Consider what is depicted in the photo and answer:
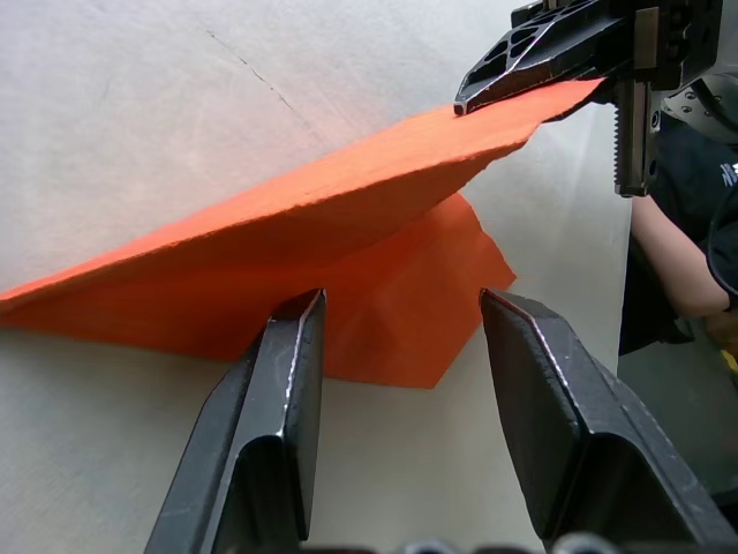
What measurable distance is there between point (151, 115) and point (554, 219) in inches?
7.60

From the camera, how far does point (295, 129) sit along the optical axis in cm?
14.5

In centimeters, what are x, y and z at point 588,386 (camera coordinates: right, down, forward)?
(3.1, 1.6, 6.3)

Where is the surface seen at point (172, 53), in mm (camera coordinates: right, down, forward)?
(-56, -63, 128)

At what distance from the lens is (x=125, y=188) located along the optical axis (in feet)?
0.328

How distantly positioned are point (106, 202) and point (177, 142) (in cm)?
2.7

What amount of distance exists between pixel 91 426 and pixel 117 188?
50mm

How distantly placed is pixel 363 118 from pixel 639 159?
110 mm

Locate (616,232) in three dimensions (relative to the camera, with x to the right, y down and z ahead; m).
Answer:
(0.151, -0.026, 0.276)

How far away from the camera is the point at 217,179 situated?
11.7 centimetres

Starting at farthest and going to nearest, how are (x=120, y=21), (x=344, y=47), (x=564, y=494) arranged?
(x=344, y=47)
(x=120, y=21)
(x=564, y=494)

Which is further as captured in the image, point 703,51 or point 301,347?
point 703,51

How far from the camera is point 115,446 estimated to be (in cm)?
8.2

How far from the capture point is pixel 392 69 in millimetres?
202

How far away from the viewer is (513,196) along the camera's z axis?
0.218 meters

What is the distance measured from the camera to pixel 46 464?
2.96 inches

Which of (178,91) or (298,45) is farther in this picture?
(298,45)

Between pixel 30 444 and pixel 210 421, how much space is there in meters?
0.038

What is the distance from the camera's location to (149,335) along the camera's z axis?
9.0cm

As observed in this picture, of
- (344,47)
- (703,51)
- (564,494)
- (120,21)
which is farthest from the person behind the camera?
(344,47)

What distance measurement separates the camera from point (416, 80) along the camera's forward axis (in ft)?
0.690

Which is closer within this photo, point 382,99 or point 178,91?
point 178,91
